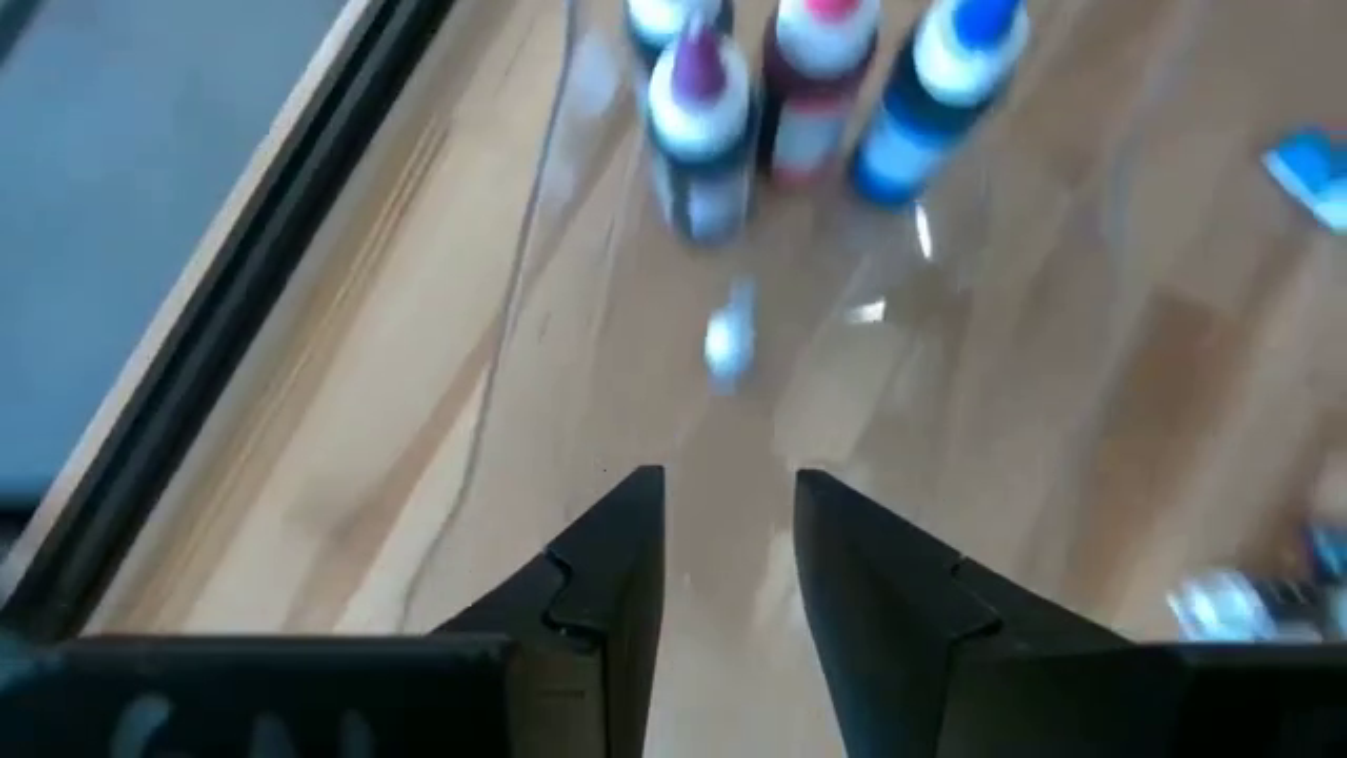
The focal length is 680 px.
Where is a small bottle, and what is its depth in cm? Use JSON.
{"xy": [960, 53], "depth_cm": 18.0}
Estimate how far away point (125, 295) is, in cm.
123.8
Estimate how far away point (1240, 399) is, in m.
0.26
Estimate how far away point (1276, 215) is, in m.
0.27
